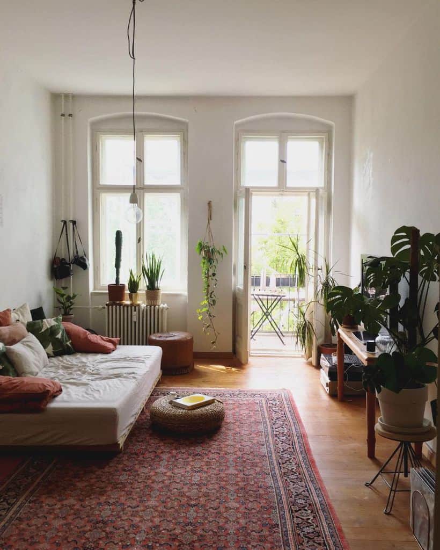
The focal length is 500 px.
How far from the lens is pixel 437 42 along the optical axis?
3430 millimetres

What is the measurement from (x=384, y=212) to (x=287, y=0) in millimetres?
2013

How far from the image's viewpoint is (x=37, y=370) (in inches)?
156

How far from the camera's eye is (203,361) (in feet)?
20.1

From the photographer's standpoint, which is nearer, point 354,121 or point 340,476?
point 340,476

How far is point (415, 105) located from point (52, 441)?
3580 mm

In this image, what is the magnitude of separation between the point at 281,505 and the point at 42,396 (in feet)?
5.53

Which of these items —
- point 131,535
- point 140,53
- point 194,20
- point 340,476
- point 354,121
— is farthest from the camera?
point 354,121

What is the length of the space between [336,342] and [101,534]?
4285 millimetres

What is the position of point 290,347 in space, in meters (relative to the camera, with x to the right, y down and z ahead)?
(1.03, 1.05, 7.23)

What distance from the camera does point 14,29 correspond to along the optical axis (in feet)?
13.5

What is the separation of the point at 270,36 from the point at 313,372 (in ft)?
11.7

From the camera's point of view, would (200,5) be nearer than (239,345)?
Yes

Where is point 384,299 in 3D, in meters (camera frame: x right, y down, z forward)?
(1.02, 0.15, 3.06)

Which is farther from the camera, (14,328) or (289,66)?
(289,66)

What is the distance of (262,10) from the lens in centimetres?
377

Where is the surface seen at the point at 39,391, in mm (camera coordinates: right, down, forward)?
(-1195, 775, 3289)

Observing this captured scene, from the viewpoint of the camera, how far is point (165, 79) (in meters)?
5.44

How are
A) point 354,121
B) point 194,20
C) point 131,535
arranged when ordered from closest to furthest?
point 131,535 < point 194,20 < point 354,121

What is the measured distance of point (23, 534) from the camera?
8.17 feet

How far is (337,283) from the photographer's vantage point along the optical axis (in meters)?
6.05

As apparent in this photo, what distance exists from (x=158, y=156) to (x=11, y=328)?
10.3 feet

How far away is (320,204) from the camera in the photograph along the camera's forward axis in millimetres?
6215
